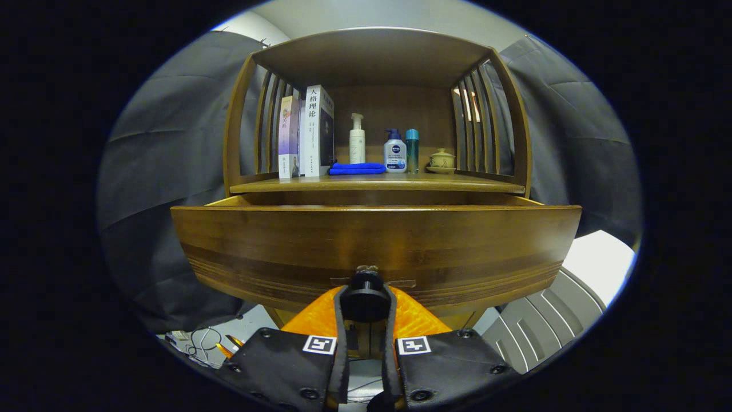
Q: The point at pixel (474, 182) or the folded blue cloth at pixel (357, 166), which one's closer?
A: the point at pixel (474, 182)
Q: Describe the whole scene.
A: A brown wooden cabinet with slatted sides stands in front of dark cloth, with a gripper reaching toward its drawer. Its shelf holds upright books on the left, a blue cloth and some bottles in the middle, and a small lidded cup on the right. The gripper has orange and black parts with black-and-white square markers.
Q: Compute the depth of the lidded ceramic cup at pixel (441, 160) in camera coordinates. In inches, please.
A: 18.5 inches
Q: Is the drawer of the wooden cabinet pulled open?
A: Yes, it's open.
